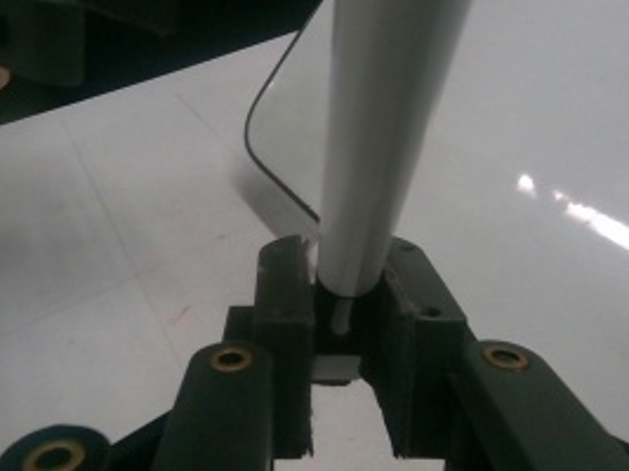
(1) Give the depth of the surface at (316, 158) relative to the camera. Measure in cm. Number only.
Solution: 25.1
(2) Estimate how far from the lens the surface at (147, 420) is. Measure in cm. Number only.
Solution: 20.1
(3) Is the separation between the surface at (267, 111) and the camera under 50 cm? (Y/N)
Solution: Y
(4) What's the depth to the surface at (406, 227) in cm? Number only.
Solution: 20.4
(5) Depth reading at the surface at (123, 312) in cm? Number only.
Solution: 24.7
